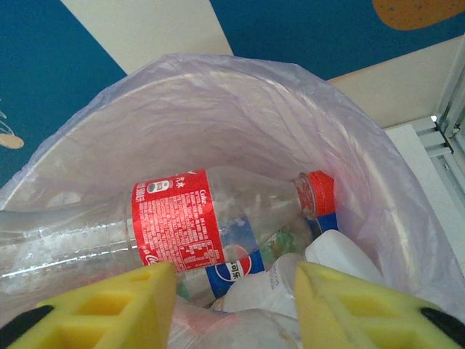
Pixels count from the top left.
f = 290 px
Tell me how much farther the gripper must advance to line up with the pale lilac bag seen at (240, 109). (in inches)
Something like 5.2 in.
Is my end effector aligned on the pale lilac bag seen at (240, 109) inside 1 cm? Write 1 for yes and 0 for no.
0
